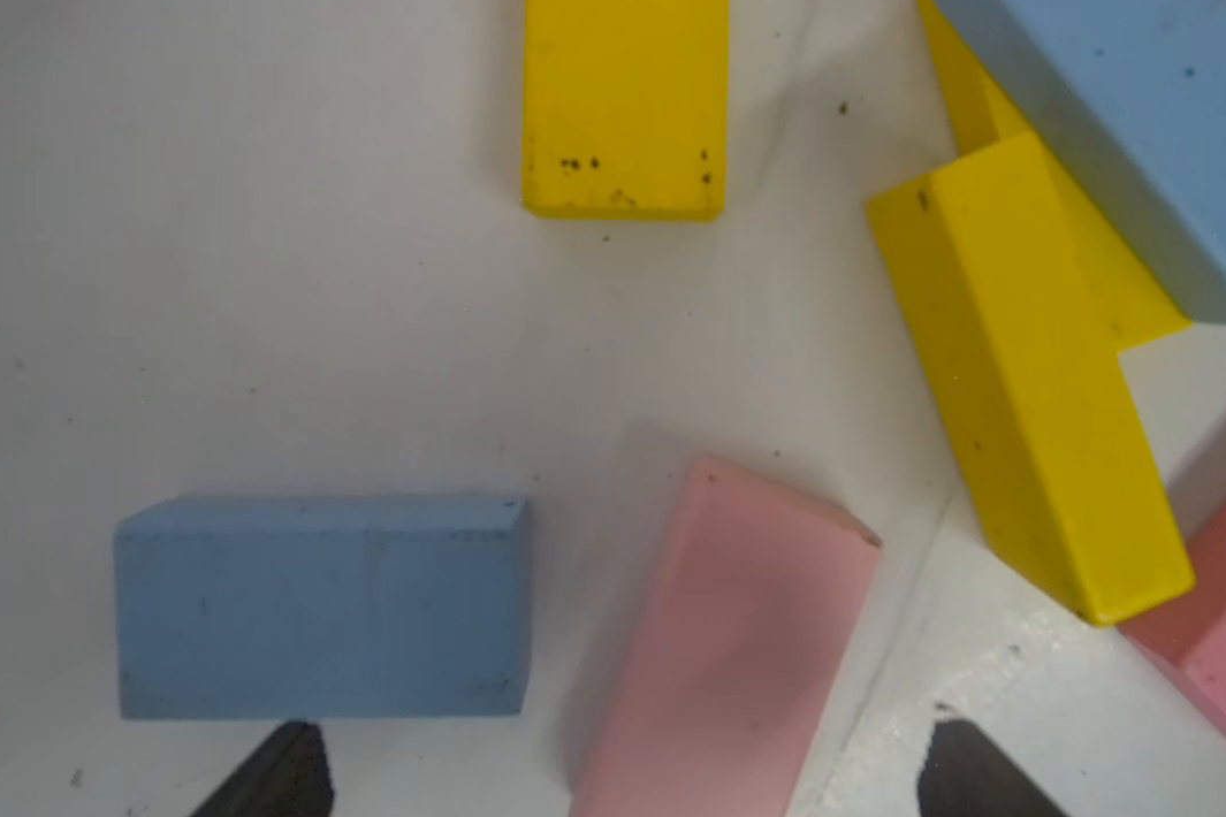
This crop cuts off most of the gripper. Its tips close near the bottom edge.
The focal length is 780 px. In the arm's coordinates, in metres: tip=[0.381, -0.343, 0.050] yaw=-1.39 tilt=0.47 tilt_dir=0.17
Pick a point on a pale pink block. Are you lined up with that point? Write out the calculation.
Pale pink block: at (766, 566)
Going straight down, the gripper lands at: (629, 694)
Gap right in the picture ≈ 0.020 m
Gap up in the picture ≈ 0.019 m
Picture right, in the arm's axes = (cos(yaw), sin(yaw)) = (cos(-1.39), sin(-1.39)) = (0.180, -0.984)
Picture up, in the arm's axes = (-sin(yaw), cos(yaw)) = (0.984, 0.180)
Move = gap right · picture right + gap up · picture up = 0.020 · (0.180, -0.984) + 0.019 · (0.984, 0.180) = (0.022, -0.016) m
New position = tip + move = (0.381, -0.343) + (0.022, -0.016) = (0.403, -0.359) m
Length of the move = √(0.022² + (-0.016)²) = 0.027 m
Lined up (within 0.02 m)? 0.027 ≥ 0.02, so no
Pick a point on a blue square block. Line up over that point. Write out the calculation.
Blue square block: at (1118, 6)
Going straight down, the gripper lands at: (629, 694)
Gap right in the picture ≈ 0.060 m
Gap up in the picture ≈ 0.089 m
Picture right, in the arm's axes = (cos(yaw), sin(yaw)) = (cos(-1.39), sin(-1.39)) = (0.180, -0.984)
Picture up, in the arm's axes = (-sin(yaw), cos(yaw)) = (0.984, 0.180)
Move = gap right · picture right + gap up · picture up = 0.060 · (0.180, -0.984) + 0.089 · (0.984, 0.180) = (0.098, -0.043) m
New position = tip + move = (0.381, -0.343) + (0.098, -0.043) = (0.479, -0.386) m
Length of the move = √(0.098² + (-0.043)²) = 0.107 m
Lined up to begin with (within 0.02 m)? 0.107 ≥ 0.02, so no
